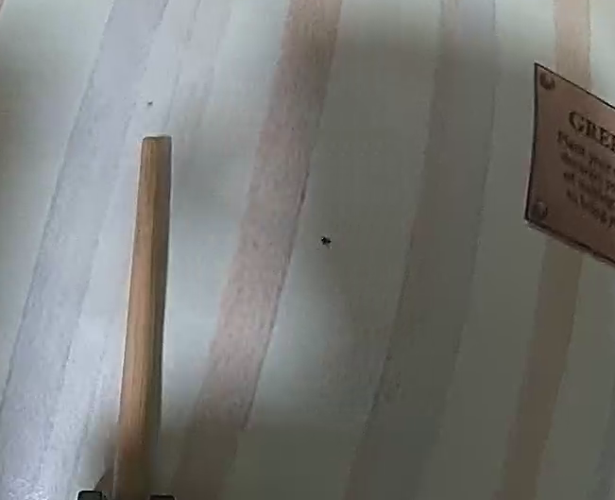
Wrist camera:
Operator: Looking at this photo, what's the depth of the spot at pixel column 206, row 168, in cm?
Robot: 11.7
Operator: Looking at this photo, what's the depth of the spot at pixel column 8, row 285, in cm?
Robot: 10.4
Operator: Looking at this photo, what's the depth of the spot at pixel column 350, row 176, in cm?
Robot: 12.3
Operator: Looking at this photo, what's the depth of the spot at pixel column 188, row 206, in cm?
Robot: 11.5
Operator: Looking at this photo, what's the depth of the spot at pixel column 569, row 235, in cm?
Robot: 13.6
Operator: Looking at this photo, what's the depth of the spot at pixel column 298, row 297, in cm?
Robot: 11.7
